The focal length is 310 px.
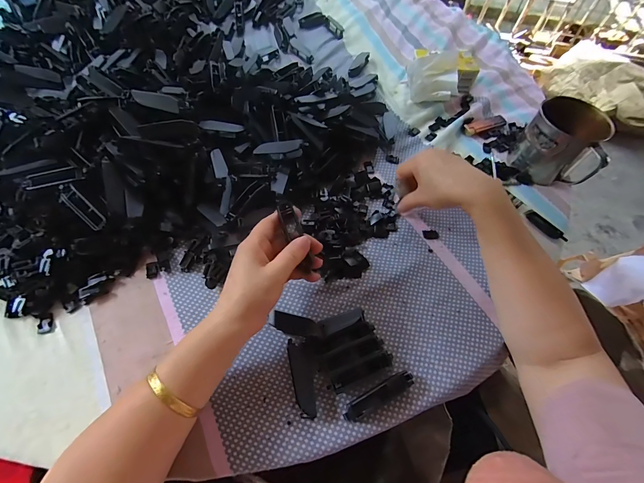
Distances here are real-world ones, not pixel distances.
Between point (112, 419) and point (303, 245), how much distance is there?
207mm

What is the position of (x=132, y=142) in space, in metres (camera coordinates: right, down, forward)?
(-0.220, -0.116, 0.363)

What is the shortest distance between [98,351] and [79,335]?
30 millimetres

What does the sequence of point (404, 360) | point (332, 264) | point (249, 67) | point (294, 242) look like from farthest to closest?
point (249, 67)
point (332, 264)
point (404, 360)
point (294, 242)

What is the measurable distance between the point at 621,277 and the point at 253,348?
3.400 feet

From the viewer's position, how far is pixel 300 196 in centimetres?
41.8

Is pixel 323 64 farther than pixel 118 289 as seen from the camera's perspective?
Yes

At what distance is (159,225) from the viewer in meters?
0.375

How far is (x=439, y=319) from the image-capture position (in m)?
0.356

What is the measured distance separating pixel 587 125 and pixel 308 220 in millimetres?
418

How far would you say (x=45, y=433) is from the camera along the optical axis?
11.24 inches

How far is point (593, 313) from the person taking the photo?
62.9 centimetres

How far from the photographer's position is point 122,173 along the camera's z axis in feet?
1.193

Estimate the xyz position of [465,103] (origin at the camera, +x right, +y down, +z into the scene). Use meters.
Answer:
(0.261, -0.251, 0.568)

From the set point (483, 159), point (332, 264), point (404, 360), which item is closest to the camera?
point (404, 360)

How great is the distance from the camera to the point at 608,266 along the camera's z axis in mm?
988

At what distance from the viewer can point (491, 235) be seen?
324 millimetres

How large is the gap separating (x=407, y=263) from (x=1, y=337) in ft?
1.475

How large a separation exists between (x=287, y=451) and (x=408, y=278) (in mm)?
221

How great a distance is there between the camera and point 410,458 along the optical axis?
46.1 cm

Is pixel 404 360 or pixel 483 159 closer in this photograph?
pixel 404 360

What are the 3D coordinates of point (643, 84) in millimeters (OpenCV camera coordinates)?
(1799, -876, 1743)
